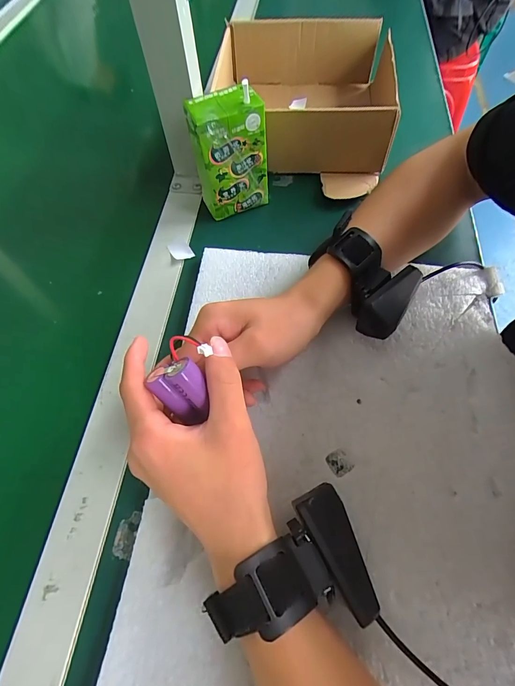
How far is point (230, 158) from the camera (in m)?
0.333
